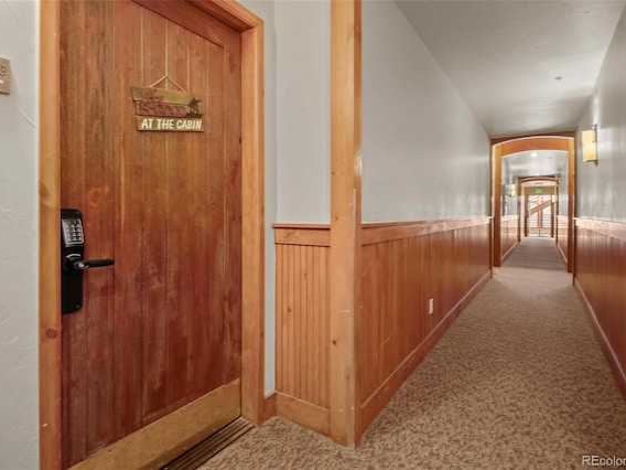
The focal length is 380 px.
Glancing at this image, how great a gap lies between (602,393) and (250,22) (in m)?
2.76

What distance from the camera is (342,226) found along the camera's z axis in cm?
168

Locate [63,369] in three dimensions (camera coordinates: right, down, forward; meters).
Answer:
(-0.80, 0.43, 1.18)

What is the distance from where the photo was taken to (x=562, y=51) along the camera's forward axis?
320 centimetres

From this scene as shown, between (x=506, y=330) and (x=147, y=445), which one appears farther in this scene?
(x=506, y=330)

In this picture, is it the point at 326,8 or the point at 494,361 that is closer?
the point at 326,8

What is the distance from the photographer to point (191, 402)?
63.6 inches

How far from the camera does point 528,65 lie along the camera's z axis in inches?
138

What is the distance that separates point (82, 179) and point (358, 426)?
1.53m

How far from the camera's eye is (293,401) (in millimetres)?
1872

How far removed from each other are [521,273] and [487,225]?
1.39 m

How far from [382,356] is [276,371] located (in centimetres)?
60

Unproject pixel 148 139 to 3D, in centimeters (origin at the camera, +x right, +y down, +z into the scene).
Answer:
(-62, -36, 141)

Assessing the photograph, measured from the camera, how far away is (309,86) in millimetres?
1779

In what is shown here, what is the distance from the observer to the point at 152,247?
56.6 inches

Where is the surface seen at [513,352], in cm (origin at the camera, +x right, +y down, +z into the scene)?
(149, 88, 287)

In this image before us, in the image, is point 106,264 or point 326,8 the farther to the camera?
point 326,8

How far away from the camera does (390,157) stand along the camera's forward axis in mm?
2324

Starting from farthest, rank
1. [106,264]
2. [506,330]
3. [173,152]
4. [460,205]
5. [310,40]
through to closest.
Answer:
[460,205] > [506,330] > [310,40] > [173,152] > [106,264]

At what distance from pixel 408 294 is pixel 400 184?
2.36 ft

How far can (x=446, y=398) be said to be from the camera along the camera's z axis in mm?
2139

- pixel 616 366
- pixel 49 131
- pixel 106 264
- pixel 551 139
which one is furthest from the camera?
pixel 551 139

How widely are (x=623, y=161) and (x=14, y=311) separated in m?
3.43
